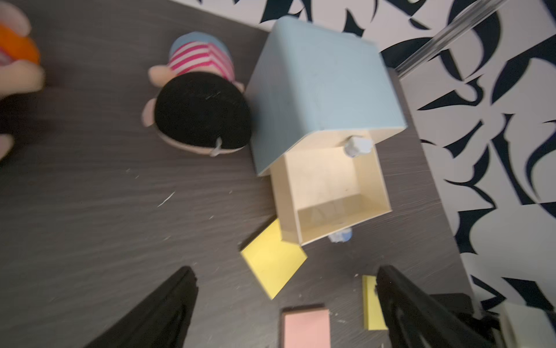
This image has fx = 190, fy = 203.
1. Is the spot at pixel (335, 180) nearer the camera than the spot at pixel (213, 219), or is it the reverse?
spot at pixel (213, 219)
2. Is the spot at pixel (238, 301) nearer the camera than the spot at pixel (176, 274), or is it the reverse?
spot at pixel (176, 274)
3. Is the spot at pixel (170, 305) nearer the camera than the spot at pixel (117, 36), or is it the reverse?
spot at pixel (170, 305)
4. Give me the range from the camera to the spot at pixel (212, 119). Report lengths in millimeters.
219
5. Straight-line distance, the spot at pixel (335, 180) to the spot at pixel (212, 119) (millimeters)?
213
